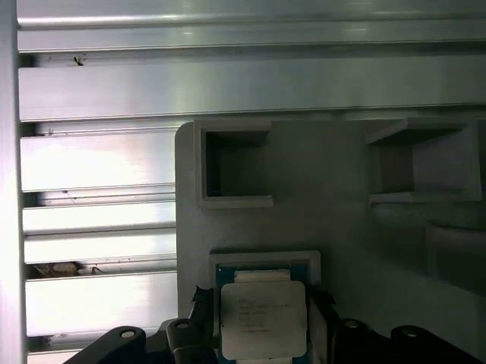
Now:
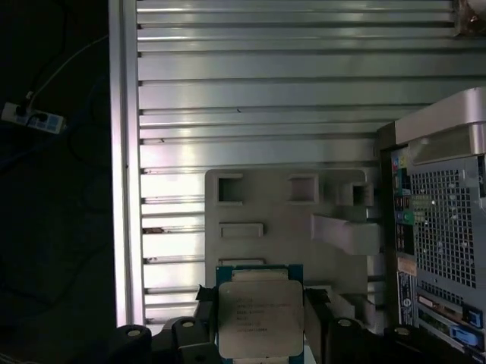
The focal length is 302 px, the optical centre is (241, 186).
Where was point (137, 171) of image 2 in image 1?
[13, 132]
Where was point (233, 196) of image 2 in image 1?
[243, 184]
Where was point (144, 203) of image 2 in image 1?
[36, 205]
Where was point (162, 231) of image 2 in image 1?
[80, 270]
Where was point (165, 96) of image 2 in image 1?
out of view
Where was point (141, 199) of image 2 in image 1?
[25, 194]
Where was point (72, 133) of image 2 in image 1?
hidden
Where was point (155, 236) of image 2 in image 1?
[58, 283]
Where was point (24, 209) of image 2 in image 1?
out of view
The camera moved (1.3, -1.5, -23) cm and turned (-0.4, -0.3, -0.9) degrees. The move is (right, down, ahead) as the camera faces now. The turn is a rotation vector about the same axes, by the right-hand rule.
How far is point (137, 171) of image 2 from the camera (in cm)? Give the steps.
In image 1: (13, 132)
Lens distortion: small
Without the rotation = (13, 132) rotated by (0.4, 0.3, 0.9) degrees = (16, 126)
Shift in x = 16 - 137 = -121 px
Pixels from centre = 16 - 241 = -225 px
Depth = (focal length · move right - pixels from centre · move ahead) / shift = (302 · 1.3 - (-225) · (-23)) / (-121) = (392.6 - 5175) / (-121) = -4782.4 / (-121) = 39.5 cm
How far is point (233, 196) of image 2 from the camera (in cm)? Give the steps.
In image 1: (243, 184)
Lens distortion: small
Without the rotation = (243, 184) rotated by (0.4, 0.3, 0.9) degrees = (245, 182)
Shift in y = 182 - 196 = -14 px
Pixels from centre = 182 - 186 = -4 px
Depth = (focal length · move down - pixels from centre · move ahead) / shift = (302 · (-1.5) - (-4) · (-23)) / (-14) = (-453 - 92) / (-14) = -545 / (-14) = 38.9 cm
